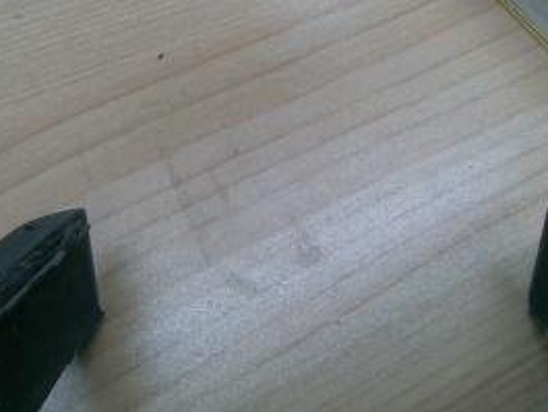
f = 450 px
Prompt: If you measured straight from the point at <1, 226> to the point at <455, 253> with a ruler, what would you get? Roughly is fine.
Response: 108mm.

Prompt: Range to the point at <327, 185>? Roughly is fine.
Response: 111mm.

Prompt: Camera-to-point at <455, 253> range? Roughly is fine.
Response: 105mm.

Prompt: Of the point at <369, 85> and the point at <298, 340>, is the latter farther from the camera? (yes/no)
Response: No.

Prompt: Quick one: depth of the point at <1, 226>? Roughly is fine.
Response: 106mm.

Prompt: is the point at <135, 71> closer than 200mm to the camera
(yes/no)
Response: Yes.

